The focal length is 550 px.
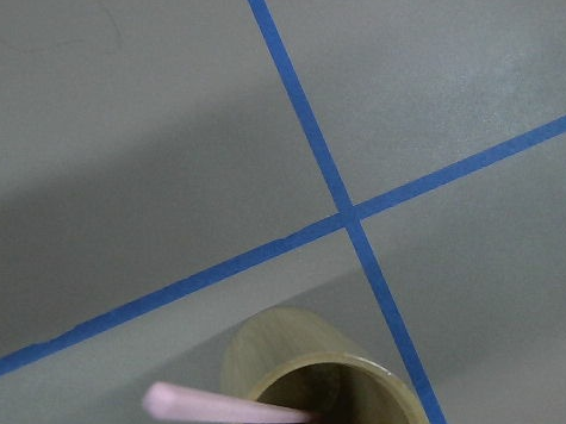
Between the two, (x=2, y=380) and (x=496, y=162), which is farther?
(x=496, y=162)

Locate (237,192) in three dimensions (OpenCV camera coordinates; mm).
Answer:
(-28, -12, 338)

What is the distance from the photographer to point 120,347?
326mm

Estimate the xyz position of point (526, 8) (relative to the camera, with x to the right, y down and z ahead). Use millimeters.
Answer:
(161, -134, 367)

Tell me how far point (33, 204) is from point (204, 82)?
0.126 meters

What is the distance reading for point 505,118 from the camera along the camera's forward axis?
36.2 cm

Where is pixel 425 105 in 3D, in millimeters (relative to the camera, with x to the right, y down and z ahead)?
(92, -68, 356)

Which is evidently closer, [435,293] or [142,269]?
[142,269]

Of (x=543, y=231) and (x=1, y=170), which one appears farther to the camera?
(x=543, y=231)

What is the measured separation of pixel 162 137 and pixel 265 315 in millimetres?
123

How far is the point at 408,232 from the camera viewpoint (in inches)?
13.82

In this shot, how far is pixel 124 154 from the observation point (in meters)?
0.330

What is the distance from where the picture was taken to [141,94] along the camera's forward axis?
333 millimetres

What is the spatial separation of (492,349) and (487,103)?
0.157 meters

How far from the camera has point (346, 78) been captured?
1.148ft

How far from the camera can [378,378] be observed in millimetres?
220

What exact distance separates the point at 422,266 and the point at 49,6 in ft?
0.922

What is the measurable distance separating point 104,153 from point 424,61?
0.691ft

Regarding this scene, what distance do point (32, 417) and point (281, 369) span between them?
0.620 feet

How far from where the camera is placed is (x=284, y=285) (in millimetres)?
340

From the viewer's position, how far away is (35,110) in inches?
12.76
